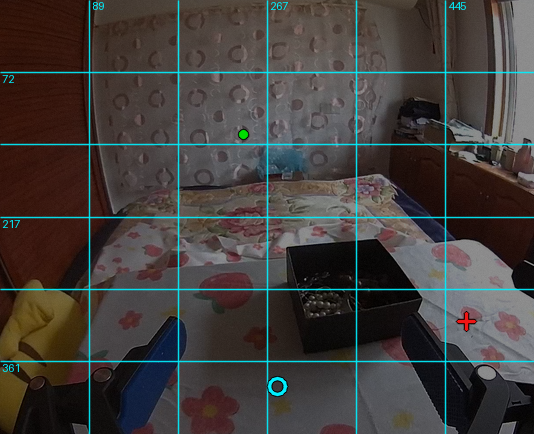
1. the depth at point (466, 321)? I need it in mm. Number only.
255
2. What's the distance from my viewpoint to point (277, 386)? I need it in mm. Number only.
221
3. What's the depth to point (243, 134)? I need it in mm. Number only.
2054
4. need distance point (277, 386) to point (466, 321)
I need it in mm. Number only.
251
